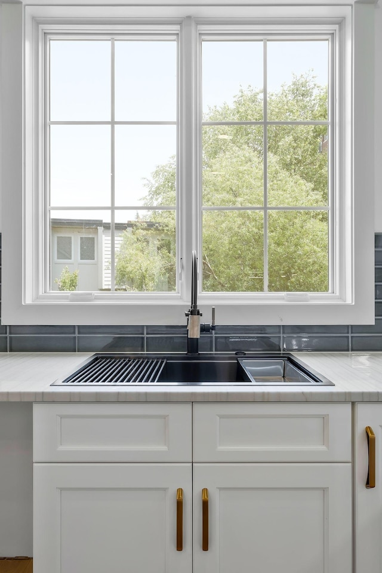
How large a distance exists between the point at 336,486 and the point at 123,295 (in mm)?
1254

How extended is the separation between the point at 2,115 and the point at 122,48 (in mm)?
698

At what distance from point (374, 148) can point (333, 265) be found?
595 millimetres

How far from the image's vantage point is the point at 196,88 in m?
1.99

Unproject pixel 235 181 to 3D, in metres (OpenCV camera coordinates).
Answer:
(0.23, -0.54, 2.03)

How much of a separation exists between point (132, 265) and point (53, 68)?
110 cm

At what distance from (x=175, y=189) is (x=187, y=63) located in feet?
1.99

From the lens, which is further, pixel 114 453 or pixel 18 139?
pixel 18 139

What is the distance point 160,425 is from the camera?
135 cm

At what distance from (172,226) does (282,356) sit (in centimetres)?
84

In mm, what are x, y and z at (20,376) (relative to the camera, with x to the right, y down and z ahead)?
(-646, 343, 1504)

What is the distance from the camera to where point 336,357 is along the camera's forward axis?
6.03 ft

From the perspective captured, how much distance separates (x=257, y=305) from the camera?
193 centimetres

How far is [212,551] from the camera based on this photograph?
134 cm

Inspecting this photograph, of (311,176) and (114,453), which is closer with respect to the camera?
(114,453)

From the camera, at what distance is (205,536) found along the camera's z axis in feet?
4.33

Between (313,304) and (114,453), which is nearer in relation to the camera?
(114,453)

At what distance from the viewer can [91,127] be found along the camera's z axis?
205 cm

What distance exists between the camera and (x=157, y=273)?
204 centimetres

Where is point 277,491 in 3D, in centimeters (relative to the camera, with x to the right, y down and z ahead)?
(29, 69, 134)

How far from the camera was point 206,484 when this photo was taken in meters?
1.34
